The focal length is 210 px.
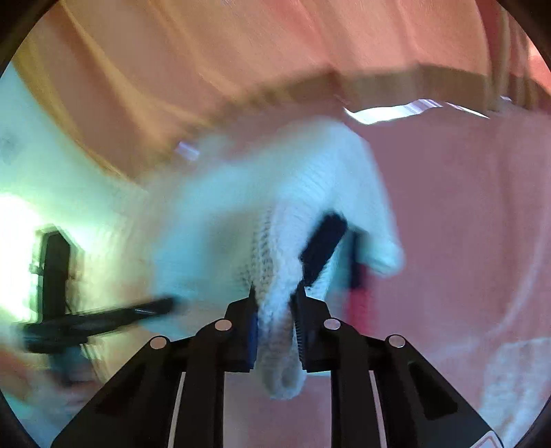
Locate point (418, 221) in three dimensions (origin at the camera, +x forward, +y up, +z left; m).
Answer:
(0.147, 0.009, -0.117)

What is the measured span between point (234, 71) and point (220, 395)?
1.495ft

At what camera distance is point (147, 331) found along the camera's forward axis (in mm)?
192

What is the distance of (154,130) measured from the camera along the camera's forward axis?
1.416ft

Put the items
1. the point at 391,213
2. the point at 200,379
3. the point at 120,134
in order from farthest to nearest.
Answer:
1. the point at 120,134
2. the point at 391,213
3. the point at 200,379

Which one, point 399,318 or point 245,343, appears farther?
point 399,318

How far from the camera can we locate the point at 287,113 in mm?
339

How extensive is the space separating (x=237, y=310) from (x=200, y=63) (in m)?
0.44

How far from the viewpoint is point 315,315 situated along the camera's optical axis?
8.5 centimetres

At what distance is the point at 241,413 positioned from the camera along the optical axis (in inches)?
4.64

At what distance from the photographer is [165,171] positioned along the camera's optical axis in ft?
1.43

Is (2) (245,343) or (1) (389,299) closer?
(2) (245,343)

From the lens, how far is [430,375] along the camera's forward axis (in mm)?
44

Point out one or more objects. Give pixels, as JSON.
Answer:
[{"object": "bedspread", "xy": [465, 224]}, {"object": "black band", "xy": [324, 248]}, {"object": "sweater", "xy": [310, 193]}]

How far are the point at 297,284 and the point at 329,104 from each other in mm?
325

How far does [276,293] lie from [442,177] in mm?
193

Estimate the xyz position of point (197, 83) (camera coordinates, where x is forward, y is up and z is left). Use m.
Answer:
(0.339, 0.308, 0.165)

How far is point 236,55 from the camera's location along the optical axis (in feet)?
0.94
